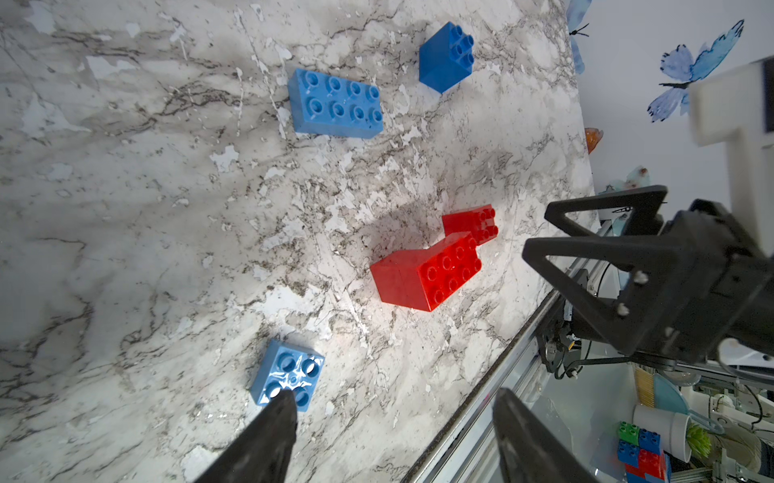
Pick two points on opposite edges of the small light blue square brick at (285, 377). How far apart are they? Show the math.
True size ≈ 3.7 cm
Edge pixels: (259, 368), (314, 388)
Size in pixels = √((314 - 259)² + (388 - 368)²) = 59 px
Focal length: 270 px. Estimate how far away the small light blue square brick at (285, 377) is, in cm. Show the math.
Depth = focal length × true size / size in pixels = 270 × 3.7 / 59 = 16.9 cm
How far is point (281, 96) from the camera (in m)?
0.19
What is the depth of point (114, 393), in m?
0.13
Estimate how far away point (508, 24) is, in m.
0.37
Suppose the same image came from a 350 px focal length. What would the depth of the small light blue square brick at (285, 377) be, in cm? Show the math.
Depth = focal length × true size / size in pixels = 350 × 3.7 / 59 = 21.9 cm
